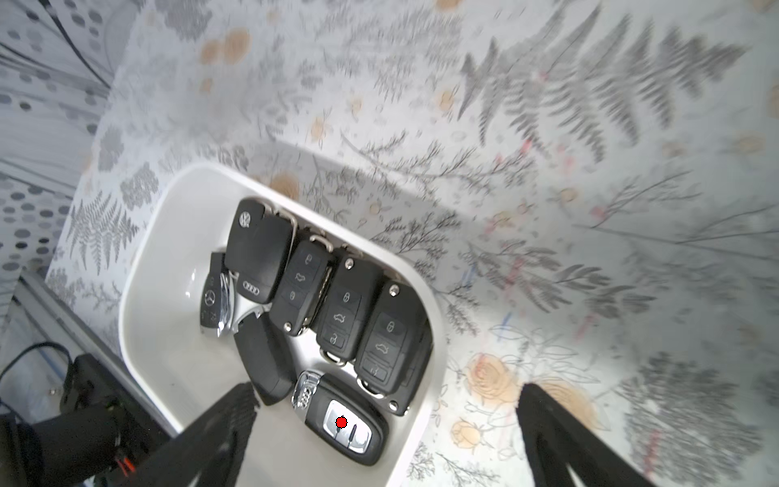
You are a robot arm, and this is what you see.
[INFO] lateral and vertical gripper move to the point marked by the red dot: 1 inch to the left, 4 inches down
